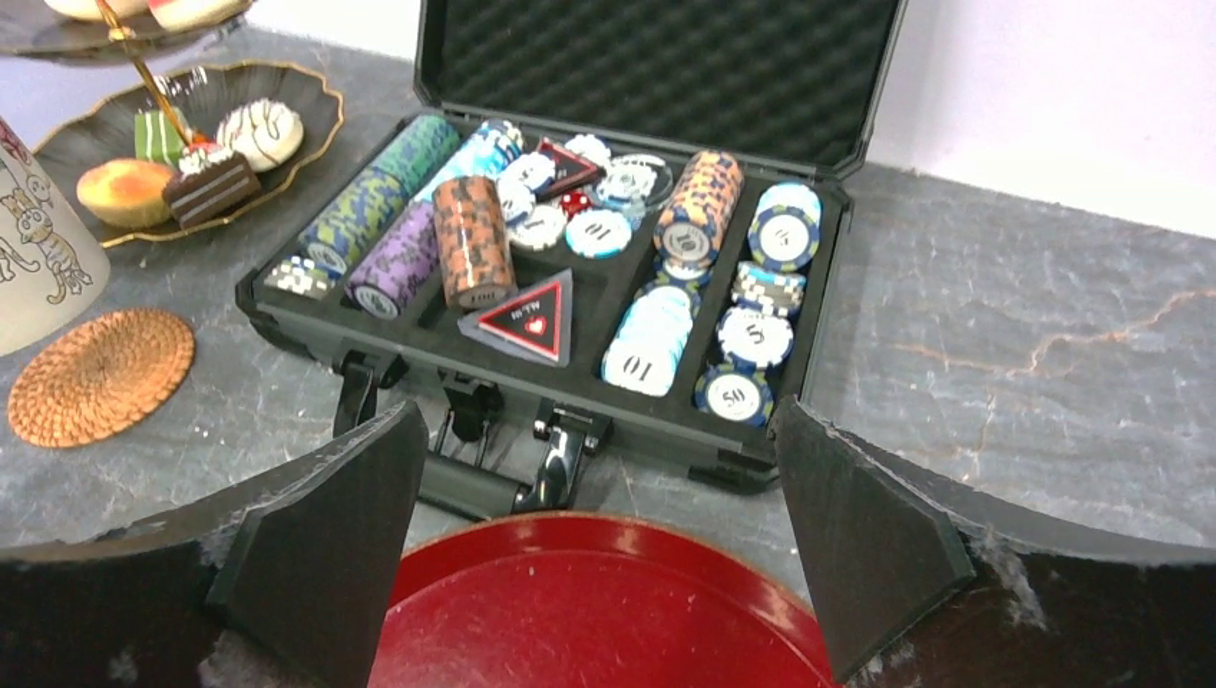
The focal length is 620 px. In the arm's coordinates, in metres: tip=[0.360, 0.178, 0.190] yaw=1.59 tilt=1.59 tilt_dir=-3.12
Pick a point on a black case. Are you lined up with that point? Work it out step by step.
Black case: at (660, 58)
Spot straight below the gripper: (615, 630)
Gap right in the image ≈ 0.037 m
Gap up in the image ≈ 0.347 m
Image right, in the arm's axes = (cos(yaw), sin(yaw)) = (cos(1.59), sin(1.59)) = (-0.019, 1.000)
Image up, in the arm's axes = (-sin(yaw), cos(yaw)) = (-1.000, -0.019)
Move = gap right × image right + gap up × image up = 0.037 × (-0.019, 1.000) + 0.347 × (-1.000, -0.019) = (-0.348, 0.030) m
Target = tip + move = (0.360, 0.178) + (-0.348, 0.030) = (0.012, 0.208) m
Distance to move = √((-0.348)² + 0.030²) = 0.349 m
Lined up (within 0.02 m)? 0.349 ≥ 0.02, so no
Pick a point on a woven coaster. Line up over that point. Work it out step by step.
Woven coaster: at (101, 377)
Spot straight below the gripper: (615, 630)
Gap right in the image ≈ -0.324 m
Gap up in the image ≈ 0.151 m
Image right, in the arm's axes = (cos(yaw), sin(yaw)) = (cos(1.59), sin(1.59)) = (-0.019, 1.000)
Image up, in the arm's axes = (-sin(yaw), cos(yaw)) = (-1.000, -0.019)
Move = gap right × image right + gap up × image up = -0.324 × (-0.019, 1.000) + 0.151 × (-1.000, -0.019) = (-0.145, -0.327) m
Target = tip + move = (0.360, 0.178) + (-0.145, -0.327) = (0.215, -0.149) m
Distance to move = √((-0.145)² + (-0.327)²) = 0.358 m
Lined up to begin with (within 0.02 m)? 0.358 ≥ 0.02, so no
